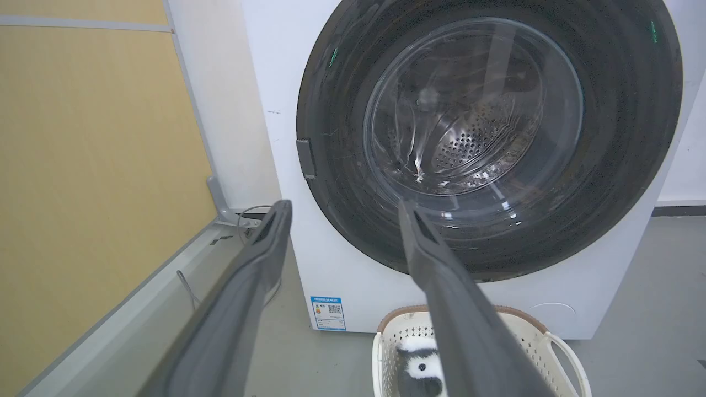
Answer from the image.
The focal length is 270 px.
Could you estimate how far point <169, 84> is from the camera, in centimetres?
Its depth is about 88.8 cm.
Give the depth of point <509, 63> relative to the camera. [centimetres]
Somewhere near 35.9 cm.
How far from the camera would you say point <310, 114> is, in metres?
About 0.377 m.
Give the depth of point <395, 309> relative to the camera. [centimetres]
Estimated at 56.2 cm.
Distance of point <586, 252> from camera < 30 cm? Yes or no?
no
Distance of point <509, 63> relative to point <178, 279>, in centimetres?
About 108.5 cm, straight-line.
